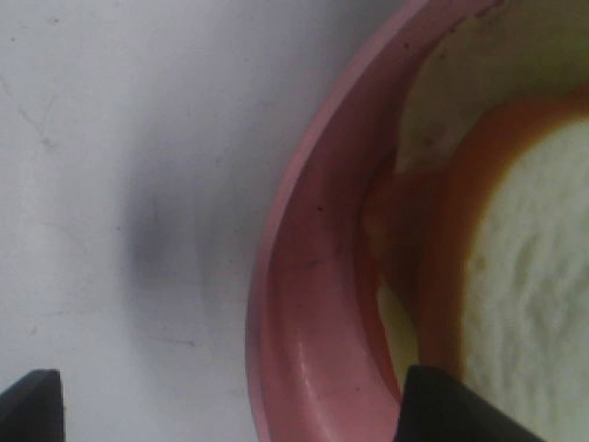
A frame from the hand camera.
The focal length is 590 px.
Prompt: Forward distance along the gripper's pointing direction, fingertips to the pink plate at pixel (324, 405)?
(A) 3.2 centimeters
(B) 10.1 centimeters
(C) 6.9 centimeters
(D) 4.7 centimeters
Response: D

